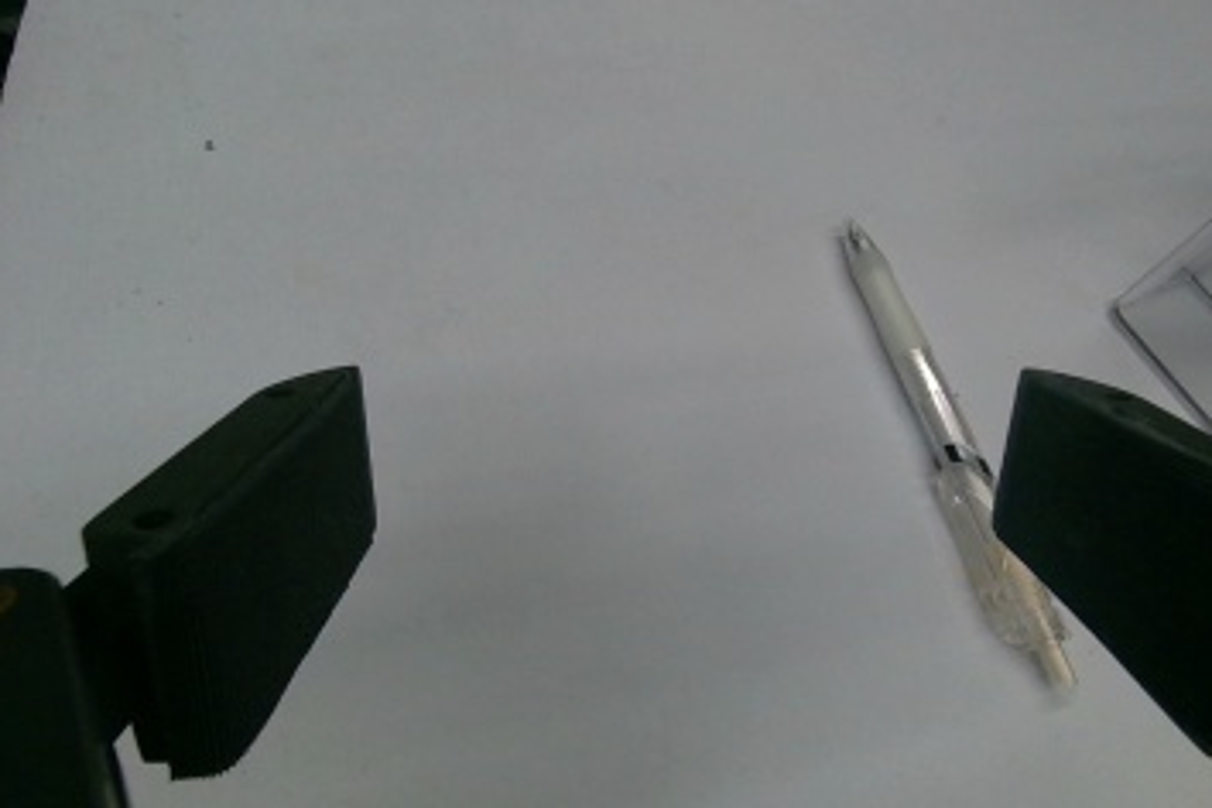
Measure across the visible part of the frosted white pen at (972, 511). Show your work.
Actual span ≈ 14.4 cm
Edge pixels: (843, 238), (1055, 687)
Span in pixels = √((1055 - 843)² + (687 - 238)²) = 497 px
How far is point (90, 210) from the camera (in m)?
0.212
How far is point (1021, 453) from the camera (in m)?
0.099
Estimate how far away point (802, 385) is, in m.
0.219
